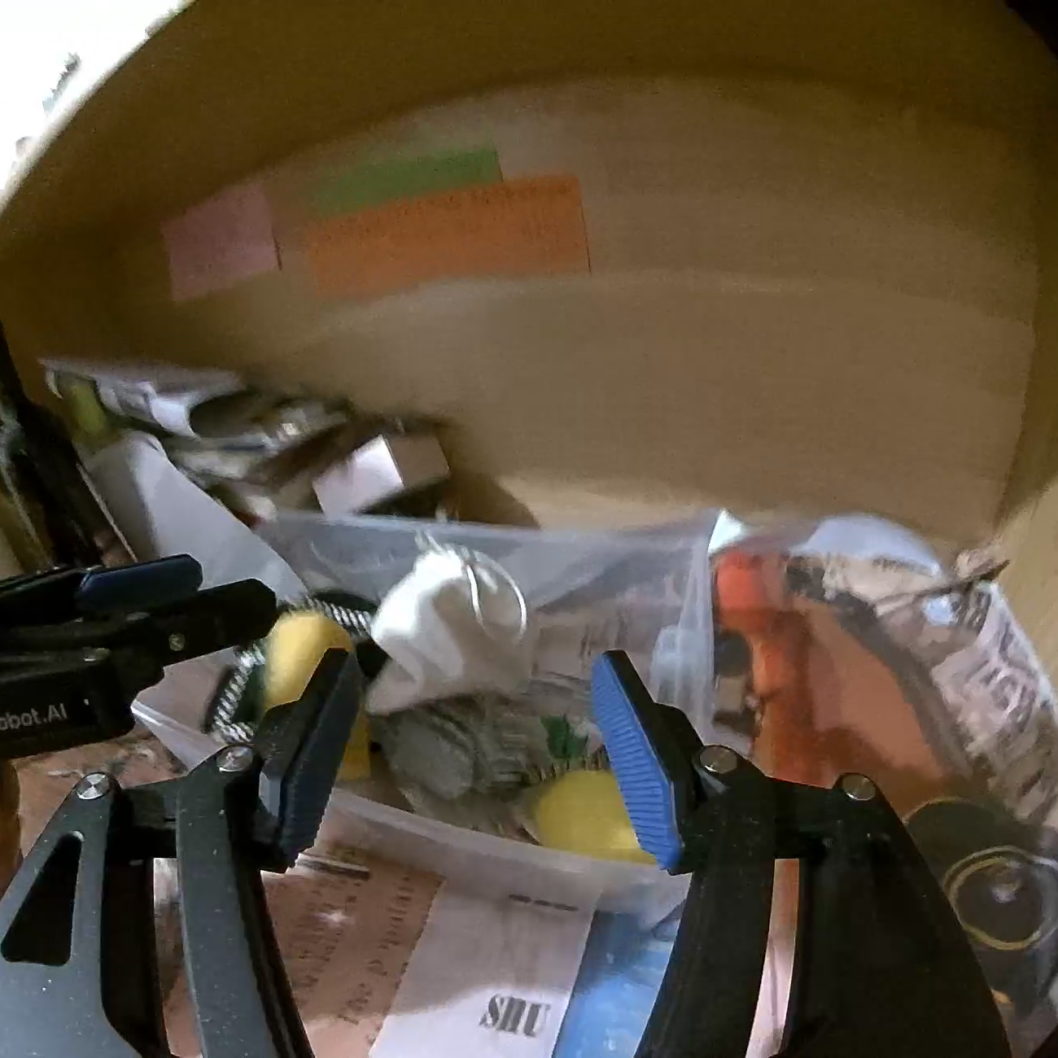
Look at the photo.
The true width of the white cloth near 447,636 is 0.076 m.
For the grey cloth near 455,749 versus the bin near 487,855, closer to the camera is the bin.
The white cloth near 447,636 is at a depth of 0.191 m.
